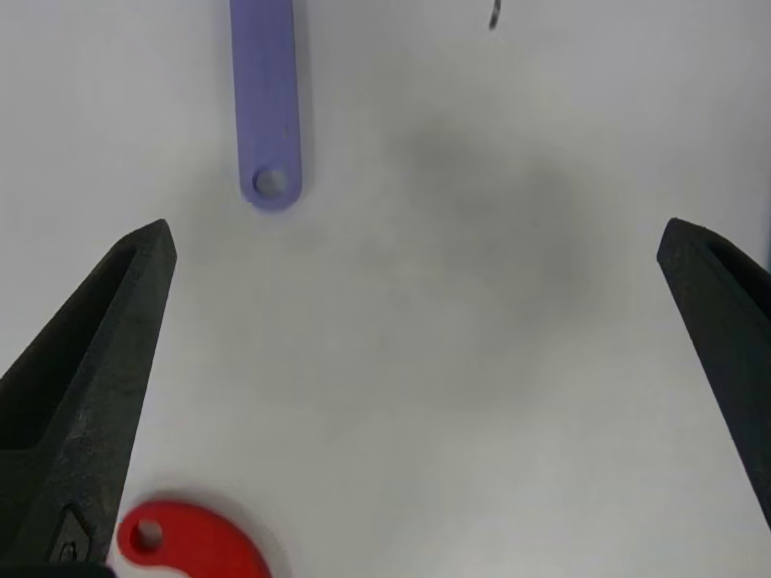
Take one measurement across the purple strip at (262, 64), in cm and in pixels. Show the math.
True size ≈ 1.9 cm
Edge pixels: (233, 66), (295, 62)
Apparent size = √((295 - 233)² + (66 - 62)²) = 62 px
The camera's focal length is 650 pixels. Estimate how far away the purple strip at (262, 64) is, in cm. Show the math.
Depth = focal length · true size / apparent size = 650 · 1.9 / 62 = 19.9 cm
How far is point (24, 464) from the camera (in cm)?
7.1
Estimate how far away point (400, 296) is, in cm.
19.8
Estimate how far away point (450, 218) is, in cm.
19.8
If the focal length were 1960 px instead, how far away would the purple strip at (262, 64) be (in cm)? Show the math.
Depth = focal length · true size / apparent size = 1960 · 1.9 / 62 = 60.1 cm
